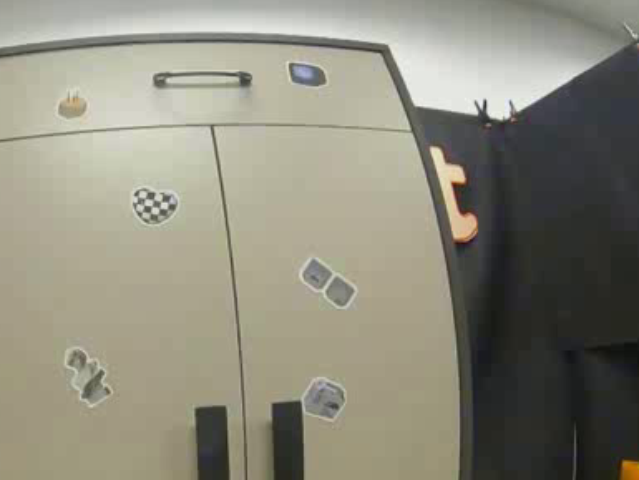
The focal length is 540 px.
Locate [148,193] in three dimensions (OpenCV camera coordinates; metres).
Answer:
(-0.172, -0.057, 0.528)

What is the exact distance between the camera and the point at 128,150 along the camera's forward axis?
0.539 metres

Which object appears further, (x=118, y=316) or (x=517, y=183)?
(x=517, y=183)

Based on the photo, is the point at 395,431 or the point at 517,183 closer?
the point at 395,431

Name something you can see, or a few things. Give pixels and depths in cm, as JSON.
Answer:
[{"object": "shoe cabinet", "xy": [214, 384], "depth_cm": 48.6}]

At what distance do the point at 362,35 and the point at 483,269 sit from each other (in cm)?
106.6

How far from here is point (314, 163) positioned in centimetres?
61.1

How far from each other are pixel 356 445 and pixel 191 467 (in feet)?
0.588

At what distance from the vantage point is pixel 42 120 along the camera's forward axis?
0.520 metres

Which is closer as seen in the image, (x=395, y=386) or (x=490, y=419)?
(x=395, y=386)

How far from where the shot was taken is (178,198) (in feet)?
1.764

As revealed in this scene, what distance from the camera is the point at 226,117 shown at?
1.954 feet

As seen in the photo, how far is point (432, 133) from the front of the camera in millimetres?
1220

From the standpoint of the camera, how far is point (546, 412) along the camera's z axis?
109.0cm

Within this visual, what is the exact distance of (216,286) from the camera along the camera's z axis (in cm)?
51.9

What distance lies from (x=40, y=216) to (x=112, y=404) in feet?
0.745

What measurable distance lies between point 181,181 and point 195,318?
16.5 cm

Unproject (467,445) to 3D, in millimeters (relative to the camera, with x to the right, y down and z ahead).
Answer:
(181, 237, 541)
